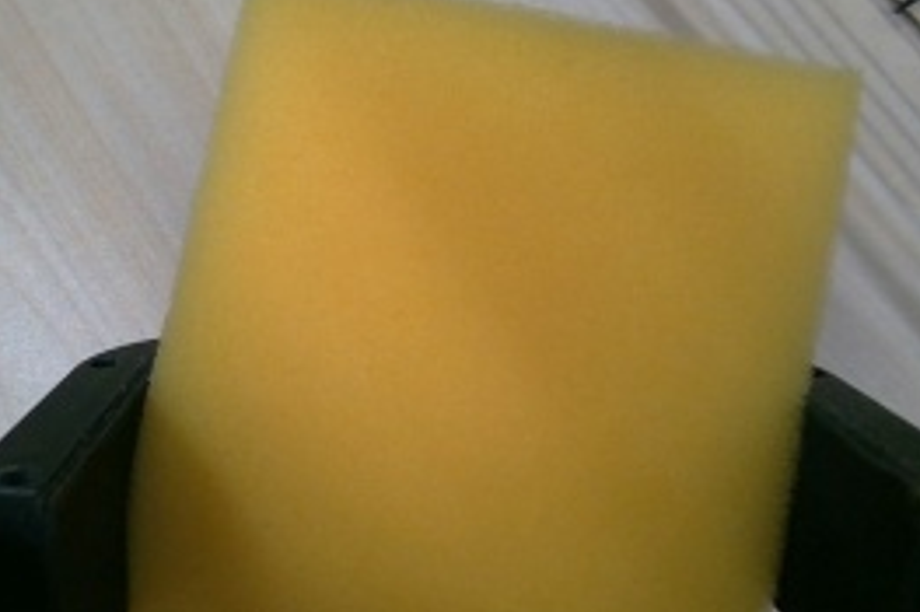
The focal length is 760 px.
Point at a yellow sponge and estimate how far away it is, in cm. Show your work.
Pixel: (501, 368)
Opposite edges: (159, 351), (790, 459)
Apparent size = sqrt((790 - 159)**2 + (459 - 351)**2) = 640 px
Actual size ~ 6.8 cm
Depth = focal length * actual size / apparent size = 760 * 6.8 / 640 = 8.1 cm
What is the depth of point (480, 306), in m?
0.078
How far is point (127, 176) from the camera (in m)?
0.159
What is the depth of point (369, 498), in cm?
7.9
